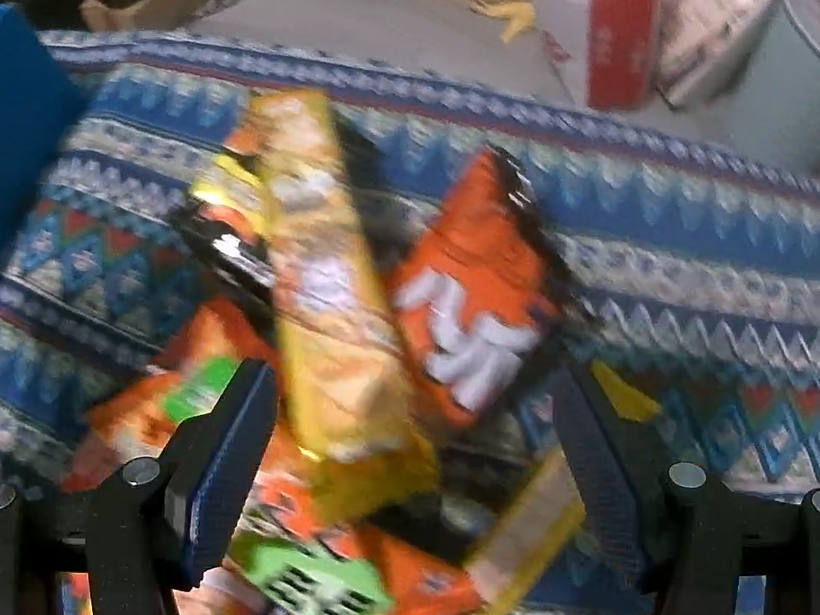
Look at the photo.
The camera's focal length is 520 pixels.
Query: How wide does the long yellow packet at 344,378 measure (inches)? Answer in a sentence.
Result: For the long yellow packet at 344,378, the width is 1.7 inches.
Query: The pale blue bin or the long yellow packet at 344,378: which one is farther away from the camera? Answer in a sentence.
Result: Of the pale blue bin and the long yellow packet at 344,378, the one farther from the camera is the pale blue bin.
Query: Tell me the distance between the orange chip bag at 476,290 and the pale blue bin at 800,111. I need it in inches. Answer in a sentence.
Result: Measured in 3D, the distance from the orange chip bag at 476,290 to the pale blue bin at 800,111 is 26.4 inches.
